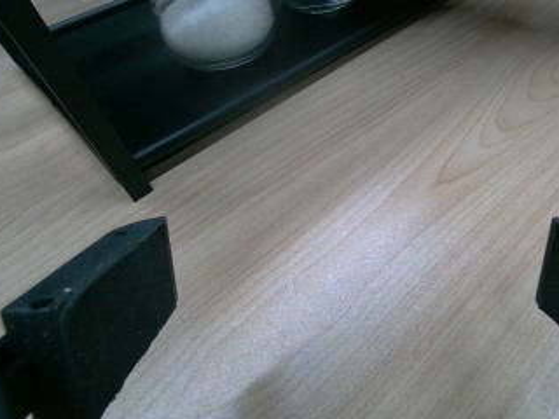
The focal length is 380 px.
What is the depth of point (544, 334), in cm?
11.3
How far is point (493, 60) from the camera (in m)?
0.212
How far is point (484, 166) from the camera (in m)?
0.160
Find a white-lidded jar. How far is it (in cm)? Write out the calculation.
Location: (217, 30)
Edge pixels: (163, 35), (269, 35)
Apparent size = 269 - 163 = 106 px
True size: about 5.8 cm
Depth = focal length * true size / apparent size = 380 * 5.8 / 106 = 20.8 cm
